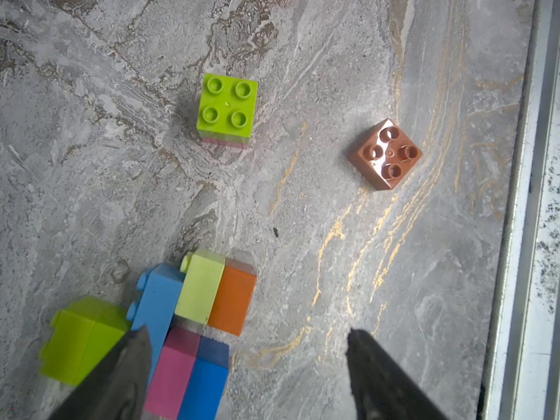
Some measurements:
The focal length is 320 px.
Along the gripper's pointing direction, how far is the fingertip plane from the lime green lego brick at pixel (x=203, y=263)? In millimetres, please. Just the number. 73
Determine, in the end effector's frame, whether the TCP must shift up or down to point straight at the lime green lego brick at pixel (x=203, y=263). down
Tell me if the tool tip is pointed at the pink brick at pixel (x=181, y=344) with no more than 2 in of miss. No.
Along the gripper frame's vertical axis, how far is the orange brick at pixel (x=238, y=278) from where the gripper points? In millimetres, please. down 42
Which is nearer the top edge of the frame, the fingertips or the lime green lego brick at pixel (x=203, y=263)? The lime green lego brick at pixel (x=203, y=263).
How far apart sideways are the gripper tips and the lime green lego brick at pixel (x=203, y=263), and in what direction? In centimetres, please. left 2.5
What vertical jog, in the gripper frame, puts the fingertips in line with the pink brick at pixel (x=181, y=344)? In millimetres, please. down 75
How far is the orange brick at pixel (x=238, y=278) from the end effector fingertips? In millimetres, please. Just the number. 81
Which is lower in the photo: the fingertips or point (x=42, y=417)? Point (x=42, y=417).
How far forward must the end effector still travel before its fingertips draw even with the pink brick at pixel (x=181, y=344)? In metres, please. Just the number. 0.056
